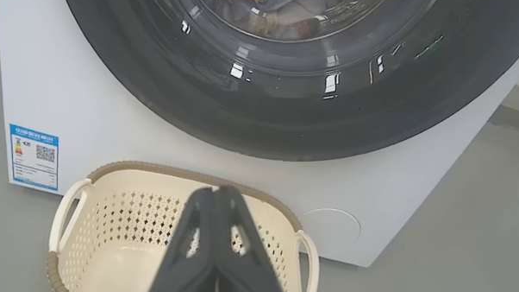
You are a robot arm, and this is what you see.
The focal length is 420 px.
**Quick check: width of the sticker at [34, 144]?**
2.5 inches

